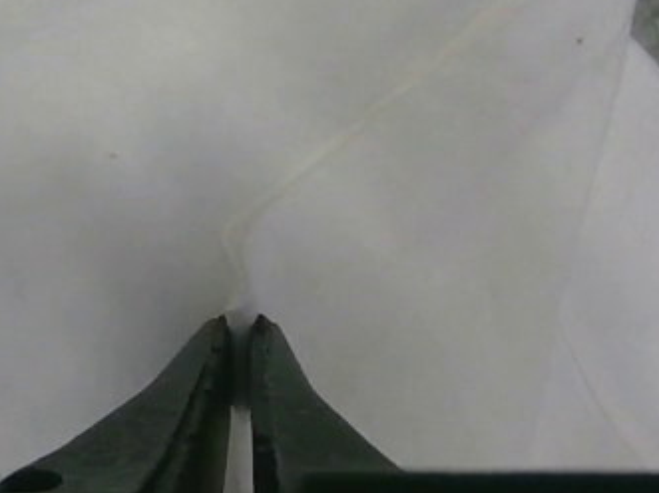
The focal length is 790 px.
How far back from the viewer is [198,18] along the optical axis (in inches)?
5.59

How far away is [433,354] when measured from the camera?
16.9cm

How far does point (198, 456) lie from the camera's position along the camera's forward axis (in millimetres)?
88

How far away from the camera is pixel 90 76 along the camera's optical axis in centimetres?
13.9

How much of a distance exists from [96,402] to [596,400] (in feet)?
0.38

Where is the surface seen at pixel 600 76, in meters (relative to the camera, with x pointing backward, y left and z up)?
(-0.169, -0.057, 0.036)

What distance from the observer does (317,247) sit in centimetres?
15.5

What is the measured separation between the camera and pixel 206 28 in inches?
5.62

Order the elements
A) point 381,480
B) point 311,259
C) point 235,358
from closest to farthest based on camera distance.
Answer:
point 381,480
point 235,358
point 311,259

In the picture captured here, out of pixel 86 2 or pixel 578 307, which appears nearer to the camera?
pixel 86 2

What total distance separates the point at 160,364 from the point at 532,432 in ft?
0.29

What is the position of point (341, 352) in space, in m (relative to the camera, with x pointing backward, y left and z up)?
(-0.162, -0.002, -0.022)

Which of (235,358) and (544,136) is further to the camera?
(544,136)

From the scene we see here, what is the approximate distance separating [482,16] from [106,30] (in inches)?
2.86

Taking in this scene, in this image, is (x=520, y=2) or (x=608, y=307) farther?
(x=608, y=307)

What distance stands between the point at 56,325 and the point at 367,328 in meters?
0.06

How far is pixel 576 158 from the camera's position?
17.3 centimetres

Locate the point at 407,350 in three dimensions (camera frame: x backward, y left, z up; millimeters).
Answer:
(-167, -16, -22)

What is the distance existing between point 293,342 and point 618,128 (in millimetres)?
88

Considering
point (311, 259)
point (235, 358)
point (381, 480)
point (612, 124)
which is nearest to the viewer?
point (381, 480)

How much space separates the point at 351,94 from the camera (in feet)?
0.50

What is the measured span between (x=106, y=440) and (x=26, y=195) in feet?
0.22

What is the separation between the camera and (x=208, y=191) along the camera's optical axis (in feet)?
0.49
